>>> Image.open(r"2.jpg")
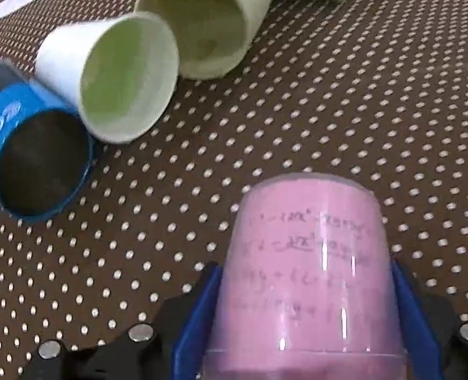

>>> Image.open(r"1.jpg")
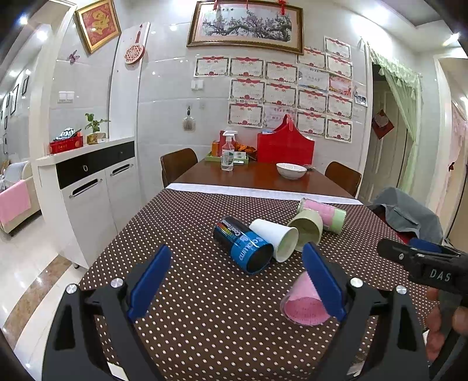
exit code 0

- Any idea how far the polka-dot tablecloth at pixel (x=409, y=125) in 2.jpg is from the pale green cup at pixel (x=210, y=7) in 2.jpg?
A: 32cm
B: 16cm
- B
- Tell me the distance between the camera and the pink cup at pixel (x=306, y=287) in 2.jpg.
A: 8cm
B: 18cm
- A
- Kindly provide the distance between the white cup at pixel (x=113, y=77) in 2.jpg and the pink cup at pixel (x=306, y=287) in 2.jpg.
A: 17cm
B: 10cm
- A
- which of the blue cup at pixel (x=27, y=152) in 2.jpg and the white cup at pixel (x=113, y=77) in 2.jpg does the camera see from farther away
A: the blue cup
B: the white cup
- B
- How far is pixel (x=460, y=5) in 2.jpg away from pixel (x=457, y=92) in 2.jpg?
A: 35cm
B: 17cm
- B
